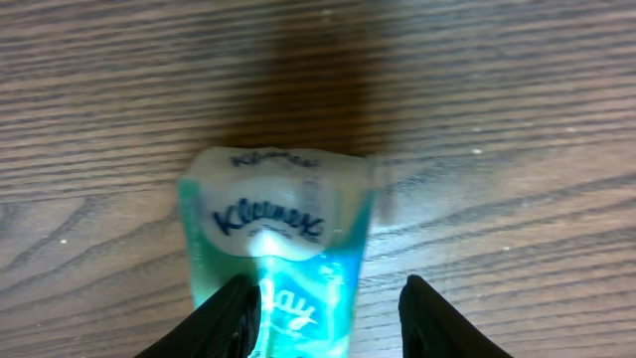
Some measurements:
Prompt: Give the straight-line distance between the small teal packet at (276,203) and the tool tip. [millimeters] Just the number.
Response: 32

